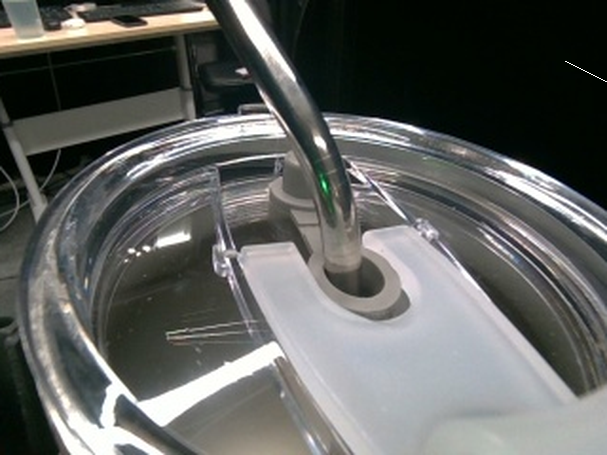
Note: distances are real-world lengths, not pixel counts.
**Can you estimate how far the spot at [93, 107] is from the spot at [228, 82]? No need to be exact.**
0.6 m.

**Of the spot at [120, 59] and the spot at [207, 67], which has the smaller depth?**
The spot at [120, 59].

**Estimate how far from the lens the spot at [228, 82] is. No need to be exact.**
1.9 m.

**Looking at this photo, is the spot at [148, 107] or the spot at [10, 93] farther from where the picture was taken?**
The spot at [148, 107].

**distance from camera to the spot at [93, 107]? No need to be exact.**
1.7 m.

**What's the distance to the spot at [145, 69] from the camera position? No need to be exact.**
1.8 m.

